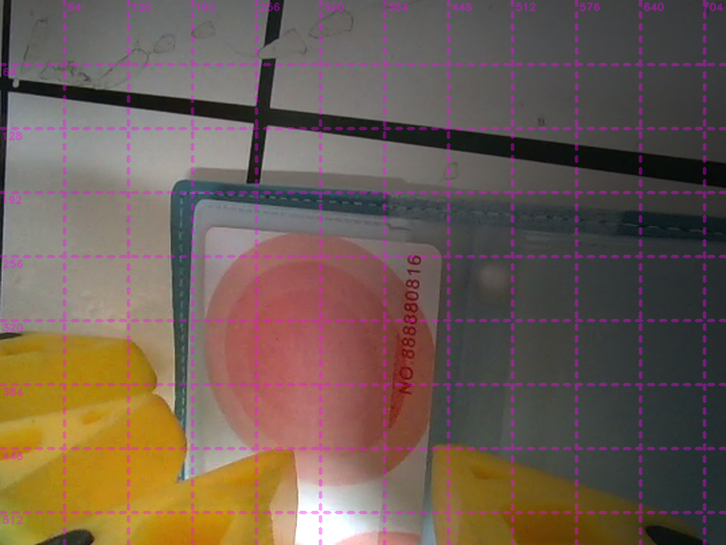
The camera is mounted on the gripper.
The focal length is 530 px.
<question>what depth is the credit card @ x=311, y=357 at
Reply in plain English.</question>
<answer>Approximately 110 mm.</answer>
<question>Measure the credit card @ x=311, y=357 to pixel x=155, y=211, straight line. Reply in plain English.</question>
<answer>Around 65 mm.</answer>
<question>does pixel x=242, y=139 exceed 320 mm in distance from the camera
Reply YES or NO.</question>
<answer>NO</answer>
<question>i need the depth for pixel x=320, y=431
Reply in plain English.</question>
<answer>Roughly 110 mm.</answer>
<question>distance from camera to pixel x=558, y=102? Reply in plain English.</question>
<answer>Somewhere near 98 mm.</answer>
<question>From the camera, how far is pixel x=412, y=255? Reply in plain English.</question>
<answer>About 99 mm from the camera.</answer>
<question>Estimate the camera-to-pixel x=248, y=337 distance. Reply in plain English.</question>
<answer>116 mm, roughly.</answer>
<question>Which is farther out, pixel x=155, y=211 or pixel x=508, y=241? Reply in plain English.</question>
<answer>Pixel x=155, y=211 lies farther out.</answer>
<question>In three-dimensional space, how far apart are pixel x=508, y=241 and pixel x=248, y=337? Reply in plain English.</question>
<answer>About 59 mm.</answer>
